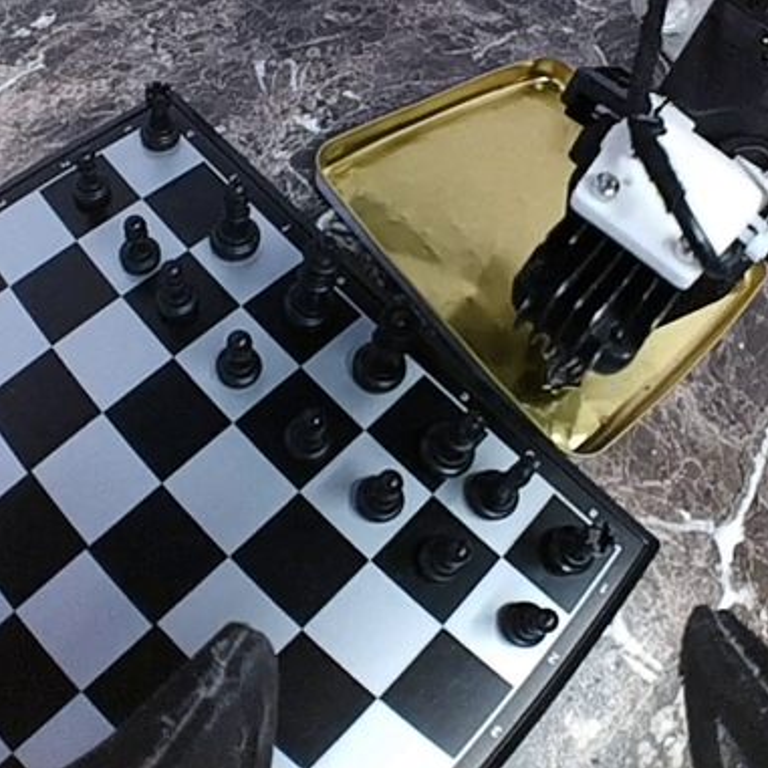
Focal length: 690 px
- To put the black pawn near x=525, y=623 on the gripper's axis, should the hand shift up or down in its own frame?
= down
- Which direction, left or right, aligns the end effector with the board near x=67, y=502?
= left
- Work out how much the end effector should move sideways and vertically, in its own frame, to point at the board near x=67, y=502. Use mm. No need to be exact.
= 128 left, 50 down
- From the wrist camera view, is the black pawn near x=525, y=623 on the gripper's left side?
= no
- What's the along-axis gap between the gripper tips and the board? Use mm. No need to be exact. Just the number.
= 79
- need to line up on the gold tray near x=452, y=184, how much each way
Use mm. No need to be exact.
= 10 left, 2 up
